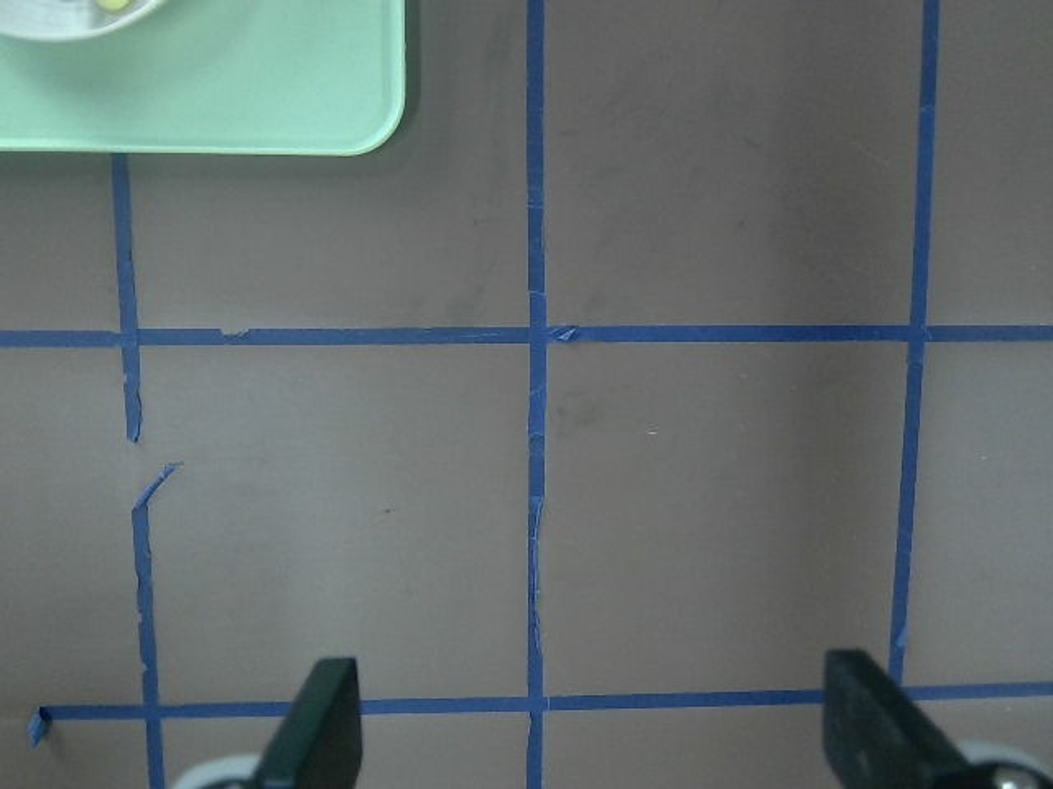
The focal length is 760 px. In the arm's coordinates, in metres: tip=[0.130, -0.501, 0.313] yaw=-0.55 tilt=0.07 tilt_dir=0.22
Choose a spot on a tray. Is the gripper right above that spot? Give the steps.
Tray: pixel (209, 74)
Where the gripper would land: (528, 461)
Offset right in the image ≈ -0.178 m
Offset up in the image ≈ 0.233 m
Image right, in the arm's axes = (cos(yaw), sin(yaw)) = (cos(-0.55), sin(-0.55)) = (0.853, -0.523)
Image up, in the arm's axes = (-sin(yaw), cos(yaw)) = (0.523, 0.853)
Move = offset right × image right + offset up × image up = -0.178 × (0.853, -0.523) + 0.233 × (0.523, 0.853) = (-0.030, 0.292) m
Target = tip + move = (0.130, -0.501) + (-0.030, 0.292) = (0.100, -0.209) m
Length of the move = √((-0.030)² + 0.292²) = 0.294 m
Lined up (within 0.02 m)? 0.294 ≥ 0.02, so no
